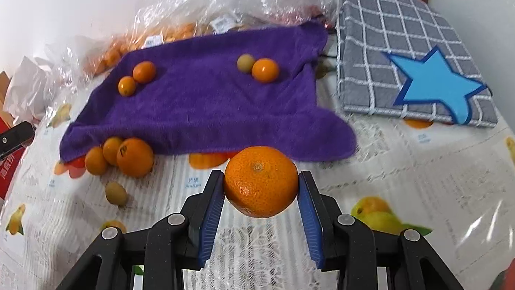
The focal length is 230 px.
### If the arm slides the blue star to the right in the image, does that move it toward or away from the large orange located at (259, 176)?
away from

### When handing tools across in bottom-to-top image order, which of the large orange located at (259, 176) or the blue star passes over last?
the blue star

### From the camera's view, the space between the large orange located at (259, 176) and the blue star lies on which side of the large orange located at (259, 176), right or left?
right

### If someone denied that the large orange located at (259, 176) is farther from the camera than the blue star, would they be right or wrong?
right

